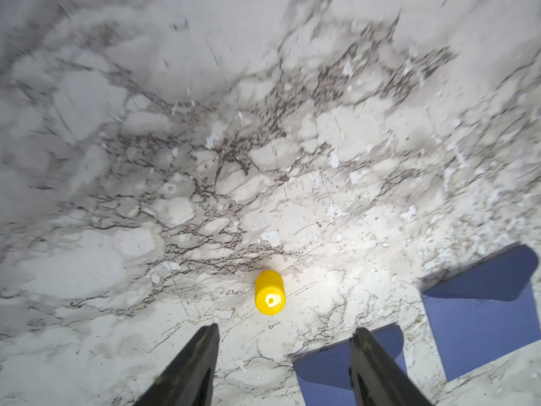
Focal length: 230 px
Fingertips to the yellow cap located at [270, 289], what's the distance in cm? Just the number.

8.5

